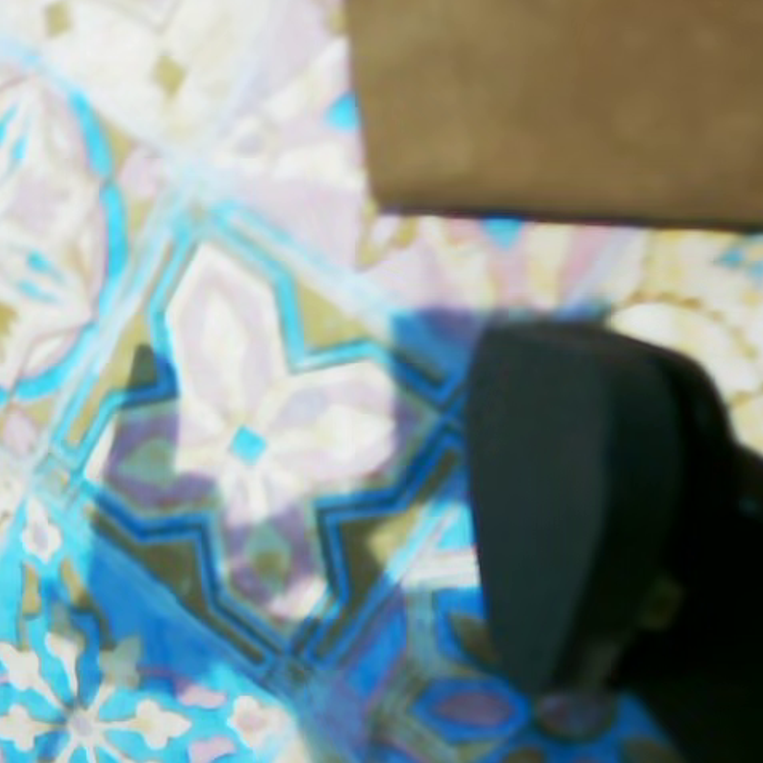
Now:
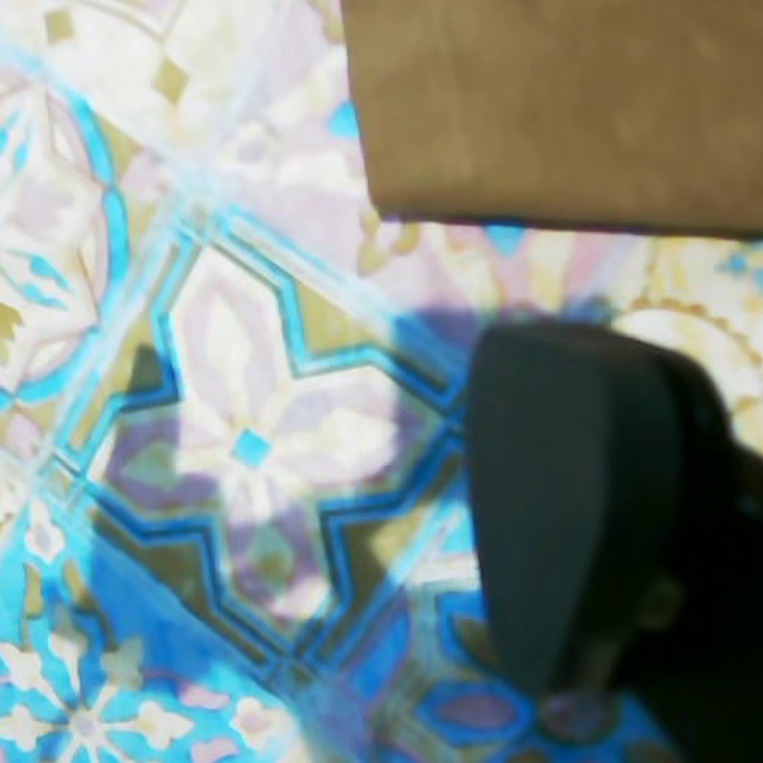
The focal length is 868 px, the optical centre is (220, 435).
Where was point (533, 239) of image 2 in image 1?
[530, 232]
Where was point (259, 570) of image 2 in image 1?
[256, 568]
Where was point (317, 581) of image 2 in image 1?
[314, 579]
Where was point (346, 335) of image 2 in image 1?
[342, 330]
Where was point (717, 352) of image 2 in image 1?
[713, 346]
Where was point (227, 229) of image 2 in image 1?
[225, 224]
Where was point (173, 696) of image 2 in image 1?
[171, 695]
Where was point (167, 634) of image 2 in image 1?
[164, 632]
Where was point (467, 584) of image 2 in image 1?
[464, 582]
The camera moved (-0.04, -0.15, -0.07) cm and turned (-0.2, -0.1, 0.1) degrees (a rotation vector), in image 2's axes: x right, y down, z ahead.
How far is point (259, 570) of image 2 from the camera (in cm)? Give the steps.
Match in image 1: (256, 568)
Lens distortion: small
With the camera's turn undone = (256, 568) rotated by (0.2, 0.1, -0.1) degrees = (258, 565)
Disparity in y = 565 − 570 = -5 px, too small to triangulate
Estimated depth ≈ 20.8 cm
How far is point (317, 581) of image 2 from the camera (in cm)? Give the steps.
Match in image 1: (314, 579)
Lens distortion: small
With the camera's turn undone = (314, 579) rotated by (0.2, 0.1, -0.1) degrees = (316, 576)
Disparity in y = 576 − 581 = -5 px, too small to triangulate
Estimated depth ≈ 20.2 cm
